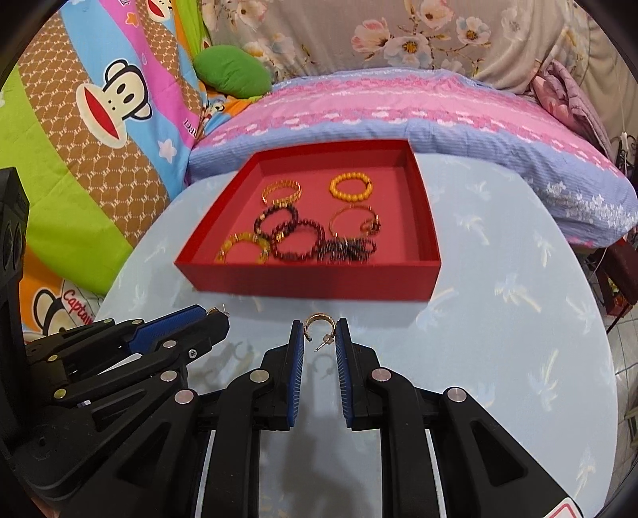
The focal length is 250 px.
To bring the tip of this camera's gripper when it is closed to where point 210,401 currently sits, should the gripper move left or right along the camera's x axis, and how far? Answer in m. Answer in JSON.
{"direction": "left", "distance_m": 0.039}

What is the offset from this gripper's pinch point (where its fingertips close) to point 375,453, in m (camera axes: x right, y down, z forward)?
(0.036, 0.089, 0.001)

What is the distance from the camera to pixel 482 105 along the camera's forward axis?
0.492 meters

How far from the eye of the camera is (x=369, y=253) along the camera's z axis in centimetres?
23.1

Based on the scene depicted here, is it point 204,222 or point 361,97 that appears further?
point 361,97

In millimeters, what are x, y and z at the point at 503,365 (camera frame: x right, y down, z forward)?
(144, 77, 145)

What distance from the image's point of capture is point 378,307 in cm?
20.4

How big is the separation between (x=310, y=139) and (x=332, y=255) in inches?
11.77

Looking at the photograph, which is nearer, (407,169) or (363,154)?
(407,169)

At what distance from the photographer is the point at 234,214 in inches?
12.55

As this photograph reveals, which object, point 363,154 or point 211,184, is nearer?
point 363,154

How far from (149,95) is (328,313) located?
599mm

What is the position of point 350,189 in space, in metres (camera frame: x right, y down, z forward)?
(0.041, -0.106, 0.321)

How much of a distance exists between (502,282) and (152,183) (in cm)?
57.0

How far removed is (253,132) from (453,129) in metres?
0.420

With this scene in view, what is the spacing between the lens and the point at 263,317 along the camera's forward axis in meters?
0.218

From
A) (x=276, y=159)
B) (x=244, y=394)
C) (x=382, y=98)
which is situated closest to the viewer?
(x=244, y=394)

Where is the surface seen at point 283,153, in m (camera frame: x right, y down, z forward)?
(-0.058, -0.181, 0.358)

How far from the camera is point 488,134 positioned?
1.131 feet

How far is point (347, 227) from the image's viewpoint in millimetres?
274

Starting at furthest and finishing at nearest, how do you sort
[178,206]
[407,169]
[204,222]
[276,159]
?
[178,206] → [276,159] → [407,169] → [204,222]

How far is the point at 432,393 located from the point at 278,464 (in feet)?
0.442

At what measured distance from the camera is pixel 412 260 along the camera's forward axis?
226 mm

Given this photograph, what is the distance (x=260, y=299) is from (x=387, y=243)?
139 mm

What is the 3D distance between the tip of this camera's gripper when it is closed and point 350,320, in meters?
0.076

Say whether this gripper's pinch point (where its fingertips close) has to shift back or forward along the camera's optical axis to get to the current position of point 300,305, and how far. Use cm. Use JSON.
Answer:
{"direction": "forward", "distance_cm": 9.0}

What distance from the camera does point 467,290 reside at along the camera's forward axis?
0.638ft
